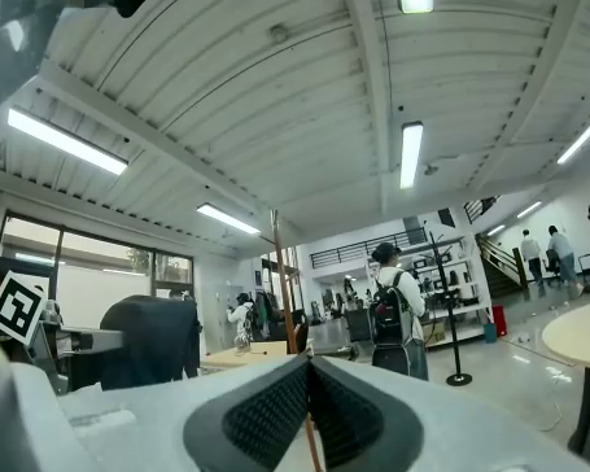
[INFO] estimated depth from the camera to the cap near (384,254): 152 centimetres
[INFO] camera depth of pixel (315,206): 353 centimetres
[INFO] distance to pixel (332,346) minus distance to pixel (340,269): -248 centimetres
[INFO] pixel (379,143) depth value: 190 centimetres
